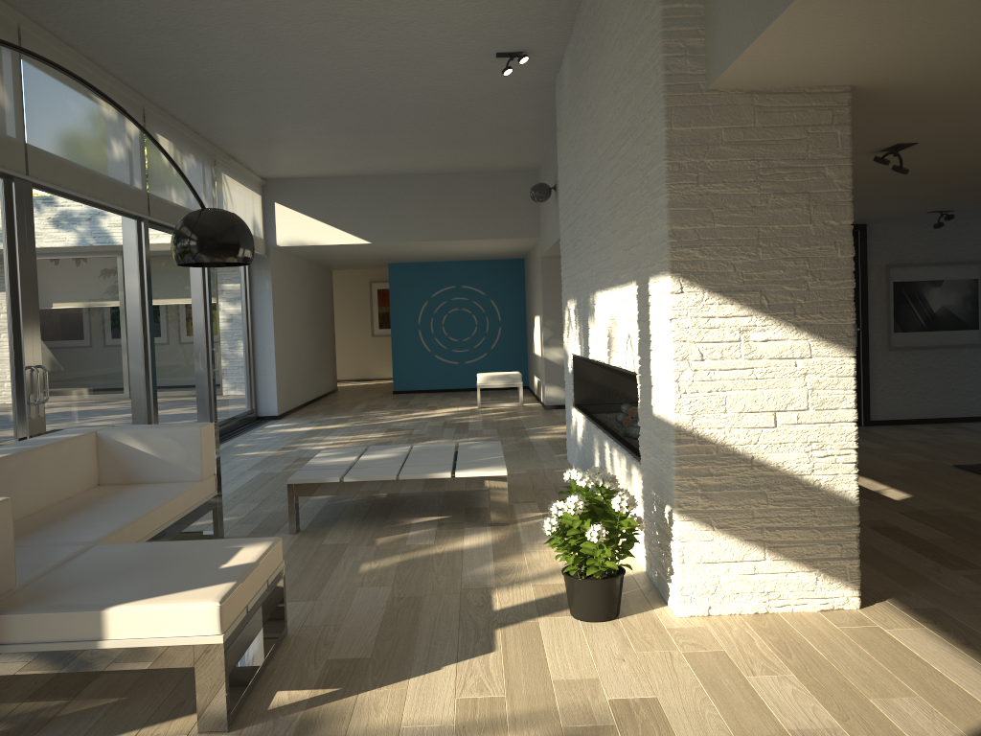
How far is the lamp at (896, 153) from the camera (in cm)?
437.0
